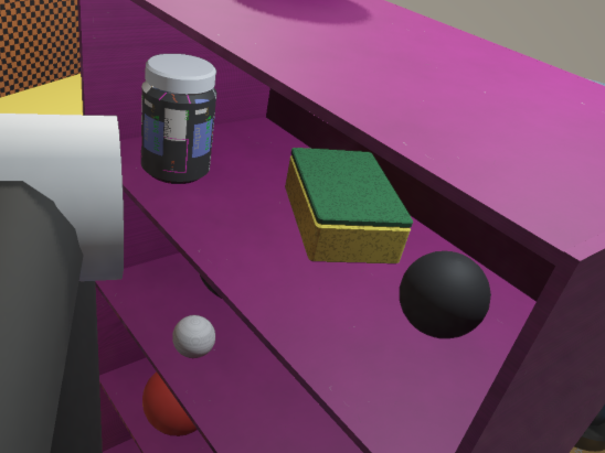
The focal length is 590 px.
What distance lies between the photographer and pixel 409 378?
1.162 feet

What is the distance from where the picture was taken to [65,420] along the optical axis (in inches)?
14.19

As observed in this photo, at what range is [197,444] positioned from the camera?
0.64m

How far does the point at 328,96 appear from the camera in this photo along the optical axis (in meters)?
0.29

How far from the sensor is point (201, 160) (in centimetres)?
49.2

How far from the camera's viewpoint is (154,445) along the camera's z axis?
62.8cm

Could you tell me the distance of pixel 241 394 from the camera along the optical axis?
516 millimetres

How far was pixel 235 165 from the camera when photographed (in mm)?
544

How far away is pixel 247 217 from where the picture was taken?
47.3 cm
